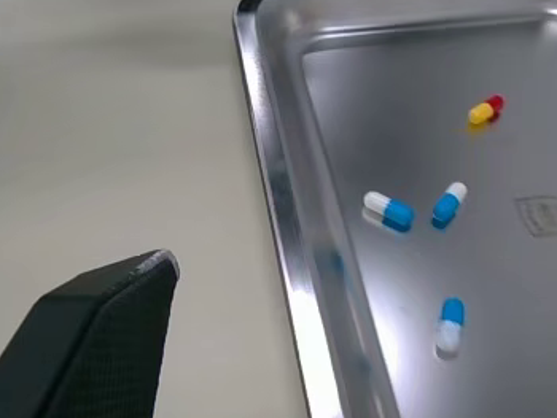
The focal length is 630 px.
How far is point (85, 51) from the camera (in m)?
0.291
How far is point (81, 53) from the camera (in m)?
0.290
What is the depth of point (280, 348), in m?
0.207
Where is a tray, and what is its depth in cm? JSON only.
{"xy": [370, 59], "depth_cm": 29.6}
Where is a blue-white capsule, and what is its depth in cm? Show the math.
Position in the image: (395, 213)
Endpoints: (364, 201), (412, 222)
Span in the image = √((412 - 364)² + (222 - 201)²) = 52 px
Physical span ≈ 2.1 cm
Depth = focal length × physical span / span in the image = 630 × 2.1 / 52 = 25.4 cm
